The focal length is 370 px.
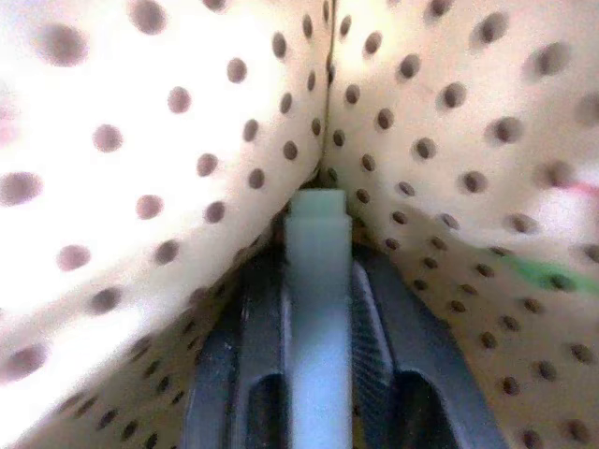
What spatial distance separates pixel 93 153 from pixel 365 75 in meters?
0.052

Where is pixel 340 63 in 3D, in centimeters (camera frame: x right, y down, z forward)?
(1.0, -3.4, 7.7)

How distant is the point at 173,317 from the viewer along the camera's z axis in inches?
2.79

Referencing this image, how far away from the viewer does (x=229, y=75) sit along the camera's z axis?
6.1cm

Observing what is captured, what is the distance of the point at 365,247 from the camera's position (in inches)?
3.30

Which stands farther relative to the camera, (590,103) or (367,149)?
(367,149)

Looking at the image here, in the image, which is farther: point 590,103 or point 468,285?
point 468,285

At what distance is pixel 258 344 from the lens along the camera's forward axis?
2.47 inches

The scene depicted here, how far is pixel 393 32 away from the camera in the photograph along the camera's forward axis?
0.067 m

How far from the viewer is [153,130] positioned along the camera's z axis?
0.056m

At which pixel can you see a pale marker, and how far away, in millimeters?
[319, 309], 81 millimeters

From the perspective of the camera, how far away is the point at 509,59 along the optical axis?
0.057 m

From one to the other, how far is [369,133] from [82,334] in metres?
0.065

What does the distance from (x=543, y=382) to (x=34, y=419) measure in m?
0.094

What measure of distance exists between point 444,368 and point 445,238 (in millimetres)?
27

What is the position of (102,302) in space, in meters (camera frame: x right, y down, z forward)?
(-0.032, 0.013, 0.060)

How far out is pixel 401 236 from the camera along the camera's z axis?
8.5 cm
